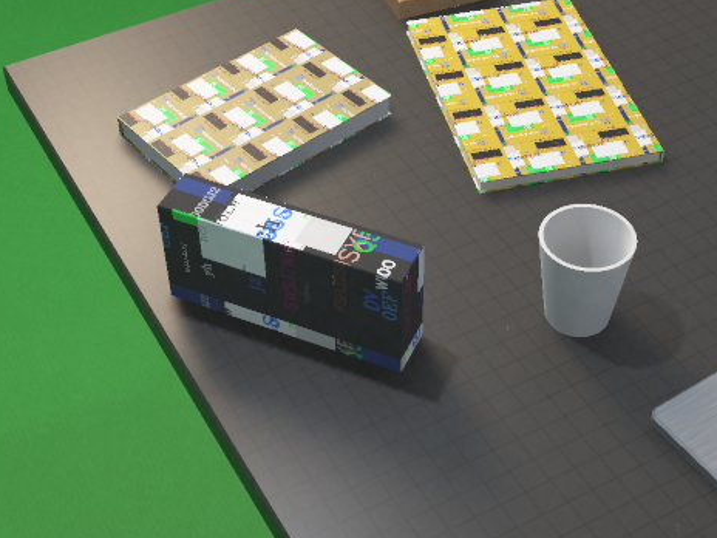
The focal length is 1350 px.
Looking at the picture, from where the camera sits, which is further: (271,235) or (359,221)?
(359,221)

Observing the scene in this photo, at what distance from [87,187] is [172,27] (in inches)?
8.96

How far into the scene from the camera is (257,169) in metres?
1.073

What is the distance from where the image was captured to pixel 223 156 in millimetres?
1084

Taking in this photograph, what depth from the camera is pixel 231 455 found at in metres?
0.918

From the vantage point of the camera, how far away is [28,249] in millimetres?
2388

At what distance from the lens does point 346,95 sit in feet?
3.733

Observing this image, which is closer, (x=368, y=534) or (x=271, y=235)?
(x=368, y=534)

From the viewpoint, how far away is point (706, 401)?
2.989 feet

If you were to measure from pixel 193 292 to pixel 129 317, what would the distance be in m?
1.309

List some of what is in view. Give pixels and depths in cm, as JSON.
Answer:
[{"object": "cup", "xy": [583, 245], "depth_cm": 97.3}, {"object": "book", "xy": [530, 95], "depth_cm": 114.7}]

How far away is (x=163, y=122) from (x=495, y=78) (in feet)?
0.944

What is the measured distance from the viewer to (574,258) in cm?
98.0

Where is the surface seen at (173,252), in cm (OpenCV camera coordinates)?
(-13.2, -1.2, 96.7)

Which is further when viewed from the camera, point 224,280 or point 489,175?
point 489,175

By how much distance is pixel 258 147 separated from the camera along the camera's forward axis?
1.091 metres

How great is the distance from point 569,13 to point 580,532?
0.552 metres

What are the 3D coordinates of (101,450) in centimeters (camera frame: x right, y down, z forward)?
(-39.4, 27.8, 207.5)
